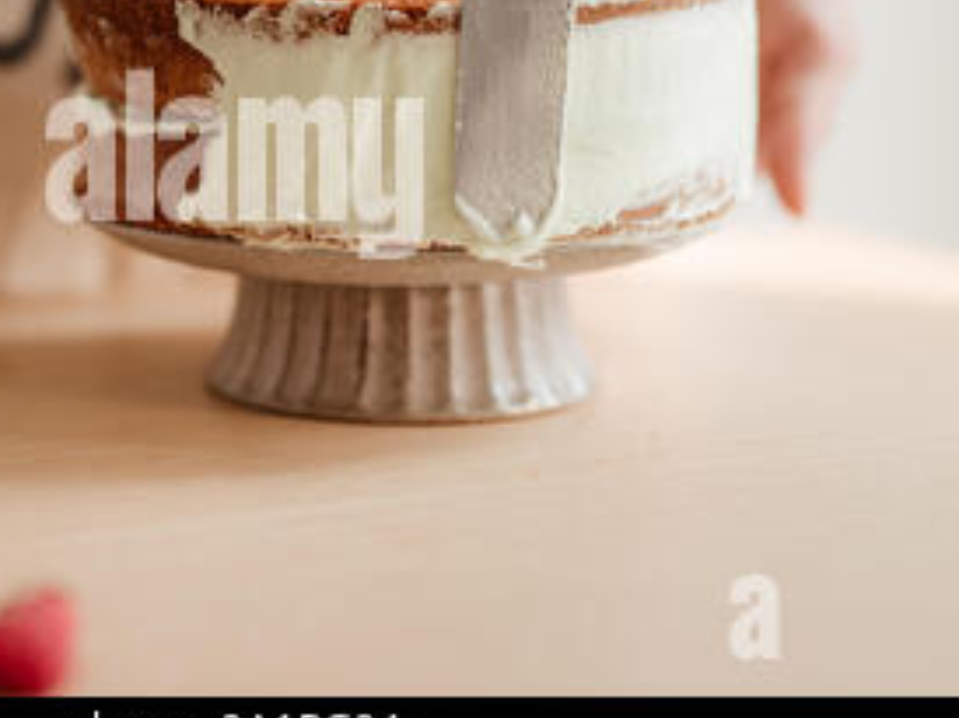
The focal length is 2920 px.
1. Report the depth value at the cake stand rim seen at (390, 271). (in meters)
0.759 meters
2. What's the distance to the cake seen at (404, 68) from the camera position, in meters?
0.736 meters
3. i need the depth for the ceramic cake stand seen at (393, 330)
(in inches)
31.3 inches
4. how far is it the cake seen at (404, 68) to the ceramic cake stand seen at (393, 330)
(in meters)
0.092 meters
